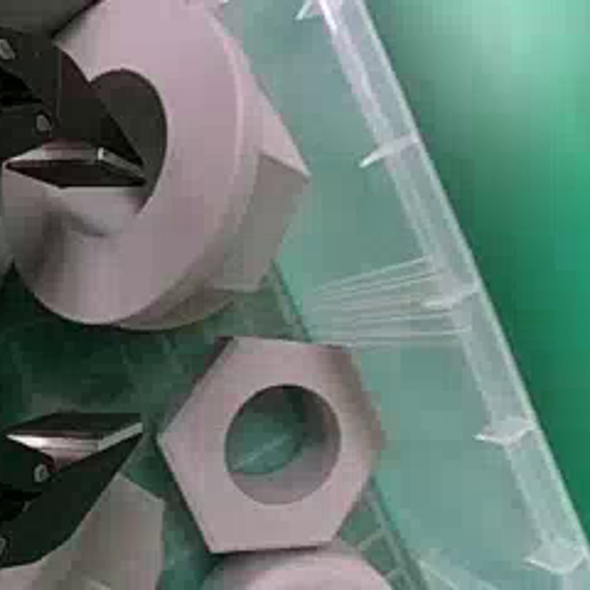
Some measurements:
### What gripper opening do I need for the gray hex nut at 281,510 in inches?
3.3 inches

